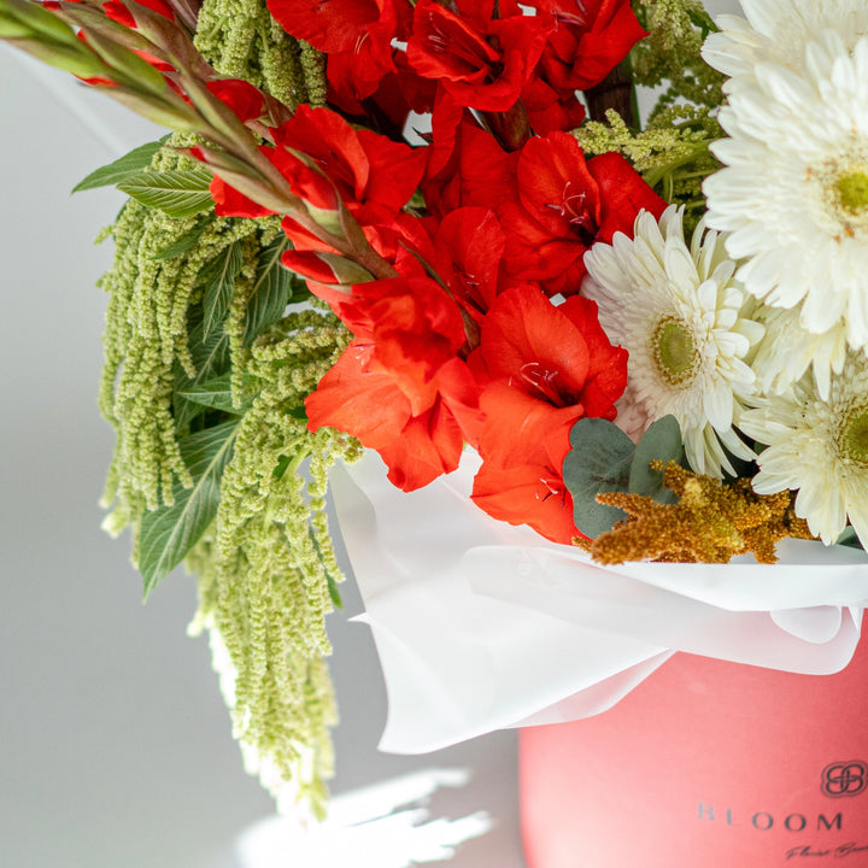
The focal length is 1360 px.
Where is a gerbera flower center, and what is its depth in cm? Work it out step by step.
Location: (674, 351)
Endpoints: (667, 317), (680, 385)
Span in pixels = sqrt((680 - 667)**2 + (385 - 317)**2) = 69 px
True span ~ 2.5 cm
Depth = focal length * true span / span in pixels = 1360 * 2.5 / 69 = 49.3 cm
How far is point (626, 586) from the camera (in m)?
0.551
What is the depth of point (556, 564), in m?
0.555
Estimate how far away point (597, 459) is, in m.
0.492
